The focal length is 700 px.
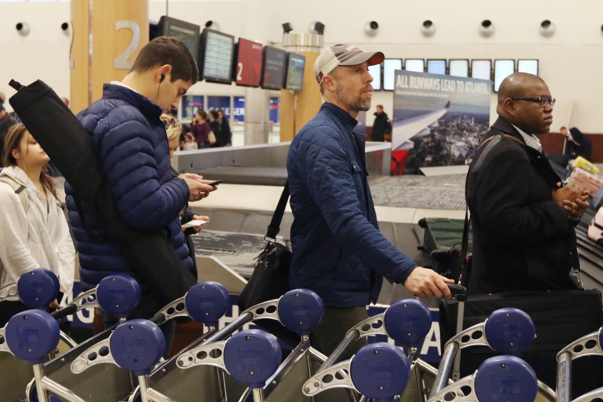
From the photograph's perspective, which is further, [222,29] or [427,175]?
[222,29]

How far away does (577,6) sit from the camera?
1792 centimetres

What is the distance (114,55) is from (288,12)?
14304 millimetres

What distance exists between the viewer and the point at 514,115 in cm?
235

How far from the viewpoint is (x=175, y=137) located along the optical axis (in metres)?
4.11

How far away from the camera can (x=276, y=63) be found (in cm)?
1238

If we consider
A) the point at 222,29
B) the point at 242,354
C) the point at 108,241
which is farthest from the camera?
the point at 222,29

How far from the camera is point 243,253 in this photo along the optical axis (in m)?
4.49

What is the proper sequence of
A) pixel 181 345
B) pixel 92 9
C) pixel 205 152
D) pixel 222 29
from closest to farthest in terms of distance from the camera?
pixel 181 345 < pixel 92 9 < pixel 205 152 < pixel 222 29

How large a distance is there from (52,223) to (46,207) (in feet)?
0.30

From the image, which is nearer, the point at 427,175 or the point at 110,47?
the point at 110,47

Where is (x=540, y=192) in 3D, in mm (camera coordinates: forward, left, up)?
(2252, -765, 29)

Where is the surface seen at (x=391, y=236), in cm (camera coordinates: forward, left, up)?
(519, -67, -26)

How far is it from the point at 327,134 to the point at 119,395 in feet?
3.18

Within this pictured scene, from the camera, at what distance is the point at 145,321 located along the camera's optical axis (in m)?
1.53

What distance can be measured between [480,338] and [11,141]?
6.79 feet

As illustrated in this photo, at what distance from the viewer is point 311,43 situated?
1507 cm

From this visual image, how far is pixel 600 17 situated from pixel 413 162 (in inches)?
401

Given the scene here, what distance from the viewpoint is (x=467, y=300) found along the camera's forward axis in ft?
6.94

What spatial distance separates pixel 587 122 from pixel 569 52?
1871 millimetres

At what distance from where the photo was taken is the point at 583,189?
2.33m

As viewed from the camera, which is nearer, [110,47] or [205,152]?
[110,47]

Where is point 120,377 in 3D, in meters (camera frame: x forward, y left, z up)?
(1.86, 0.48, -0.47)
